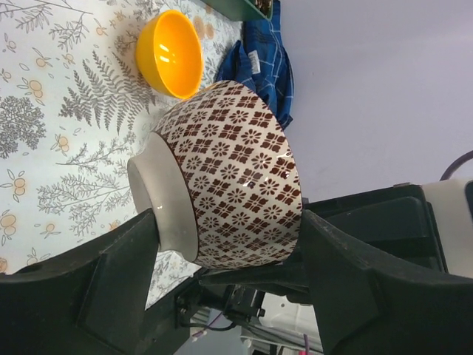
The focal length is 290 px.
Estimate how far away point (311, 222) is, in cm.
12.3
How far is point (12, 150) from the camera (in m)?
0.267
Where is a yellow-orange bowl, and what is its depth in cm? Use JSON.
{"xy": [170, 62], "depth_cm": 42.5}
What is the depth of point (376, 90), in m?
0.683
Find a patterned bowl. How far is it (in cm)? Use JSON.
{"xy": [214, 173], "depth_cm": 12.3}
